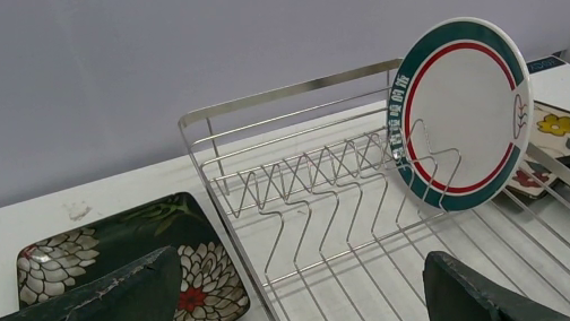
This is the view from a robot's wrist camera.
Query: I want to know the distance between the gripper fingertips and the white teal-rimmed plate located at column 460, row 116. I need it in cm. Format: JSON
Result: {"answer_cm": 38.1}
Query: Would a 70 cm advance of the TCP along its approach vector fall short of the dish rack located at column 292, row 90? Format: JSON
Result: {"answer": false}
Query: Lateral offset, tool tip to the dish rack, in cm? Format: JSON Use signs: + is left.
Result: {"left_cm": 2.5}
